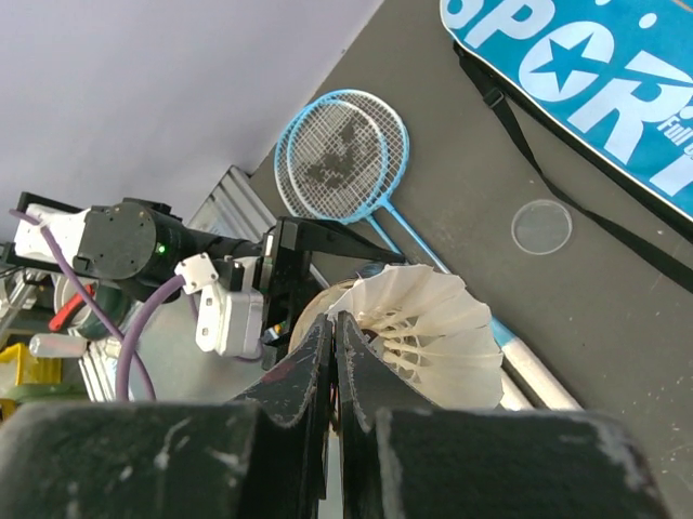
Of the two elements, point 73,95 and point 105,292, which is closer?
point 73,95

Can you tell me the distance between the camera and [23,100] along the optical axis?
55.2cm

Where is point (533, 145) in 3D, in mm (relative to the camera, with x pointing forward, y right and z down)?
(518, 230, -145)

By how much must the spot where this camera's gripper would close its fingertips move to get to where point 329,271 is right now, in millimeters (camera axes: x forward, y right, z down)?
(494, -22, -7)

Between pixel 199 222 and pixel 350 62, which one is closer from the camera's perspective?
pixel 350 62

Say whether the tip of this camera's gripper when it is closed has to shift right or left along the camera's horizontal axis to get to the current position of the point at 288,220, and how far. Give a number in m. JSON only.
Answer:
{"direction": "left", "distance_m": 0.038}

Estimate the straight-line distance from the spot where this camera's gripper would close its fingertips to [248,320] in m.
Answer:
0.130

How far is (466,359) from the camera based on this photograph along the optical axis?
15.4 cm

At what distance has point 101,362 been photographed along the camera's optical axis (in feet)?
2.980

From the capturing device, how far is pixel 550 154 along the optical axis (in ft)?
1.659

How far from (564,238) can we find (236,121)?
0.570m

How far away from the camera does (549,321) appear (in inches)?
18.56

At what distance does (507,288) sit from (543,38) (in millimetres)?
318

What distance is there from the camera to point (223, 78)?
69.0 centimetres

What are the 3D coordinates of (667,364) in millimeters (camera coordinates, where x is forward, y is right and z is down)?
(409, 313, 99)

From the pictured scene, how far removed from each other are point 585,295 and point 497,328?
0.099 m

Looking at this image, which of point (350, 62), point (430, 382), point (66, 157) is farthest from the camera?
point (350, 62)

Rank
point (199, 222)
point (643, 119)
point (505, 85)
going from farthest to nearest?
point (199, 222)
point (505, 85)
point (643, 119)

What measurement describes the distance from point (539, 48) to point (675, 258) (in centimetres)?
29.9

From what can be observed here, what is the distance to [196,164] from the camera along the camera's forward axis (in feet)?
2.531

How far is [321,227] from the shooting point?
0.326m

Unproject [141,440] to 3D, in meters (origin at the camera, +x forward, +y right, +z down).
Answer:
(0.032, -0.016, 0.014)

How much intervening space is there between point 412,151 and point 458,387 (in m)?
0.502

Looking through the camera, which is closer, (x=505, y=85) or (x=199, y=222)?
(x=505, y=85)

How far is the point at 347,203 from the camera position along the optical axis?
64.0 cm

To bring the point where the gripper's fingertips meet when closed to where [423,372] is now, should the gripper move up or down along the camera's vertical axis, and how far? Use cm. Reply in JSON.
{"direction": "down", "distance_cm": 2.0}

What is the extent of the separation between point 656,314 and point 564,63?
0.309 meters
